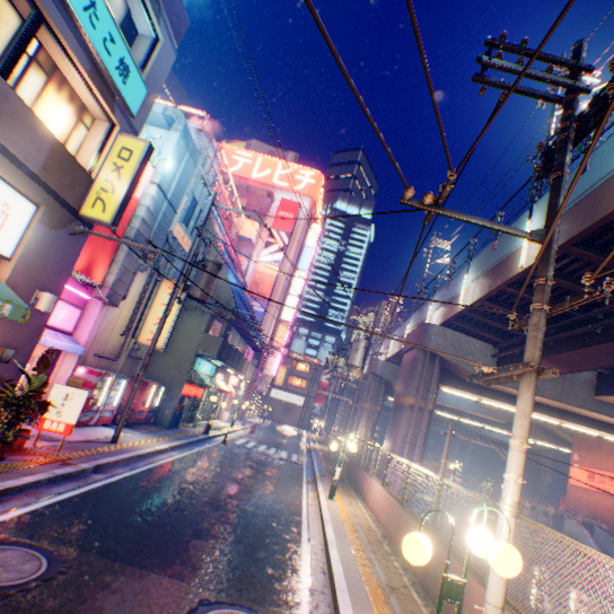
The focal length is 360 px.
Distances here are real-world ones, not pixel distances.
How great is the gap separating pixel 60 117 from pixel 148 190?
587cm

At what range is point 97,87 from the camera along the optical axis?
8.90m

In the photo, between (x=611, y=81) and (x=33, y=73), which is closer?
(x=611, y=81)

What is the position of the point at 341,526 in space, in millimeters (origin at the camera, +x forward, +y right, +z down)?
(9929, 996, 6315)

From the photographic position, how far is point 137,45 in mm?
10766

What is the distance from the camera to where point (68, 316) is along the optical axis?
13115mm

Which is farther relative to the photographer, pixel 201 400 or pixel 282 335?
pixel 282 335

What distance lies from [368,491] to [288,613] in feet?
31.4

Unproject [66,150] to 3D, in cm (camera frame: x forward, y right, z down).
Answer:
(848, -531, -341)

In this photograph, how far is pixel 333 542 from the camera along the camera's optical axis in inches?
332

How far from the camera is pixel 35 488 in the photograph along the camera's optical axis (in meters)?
7.35

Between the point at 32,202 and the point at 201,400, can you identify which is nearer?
the point at 32,202

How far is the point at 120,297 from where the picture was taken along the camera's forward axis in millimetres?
14287

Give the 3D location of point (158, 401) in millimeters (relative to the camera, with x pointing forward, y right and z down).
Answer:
(19345, -7872, 5103)

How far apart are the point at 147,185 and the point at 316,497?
13715 millimetres

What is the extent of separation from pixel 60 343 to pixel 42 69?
25.9 ft

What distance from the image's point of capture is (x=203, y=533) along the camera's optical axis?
7446mm

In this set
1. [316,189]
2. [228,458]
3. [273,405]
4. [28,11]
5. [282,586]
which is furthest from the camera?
[273,405]

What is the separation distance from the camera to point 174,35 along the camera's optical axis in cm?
1113

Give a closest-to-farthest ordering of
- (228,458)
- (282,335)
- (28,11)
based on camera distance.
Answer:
(28,11) → (228,458) → (282,335)

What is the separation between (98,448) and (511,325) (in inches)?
460

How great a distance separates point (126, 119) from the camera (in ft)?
33.2

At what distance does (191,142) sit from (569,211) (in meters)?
14.7
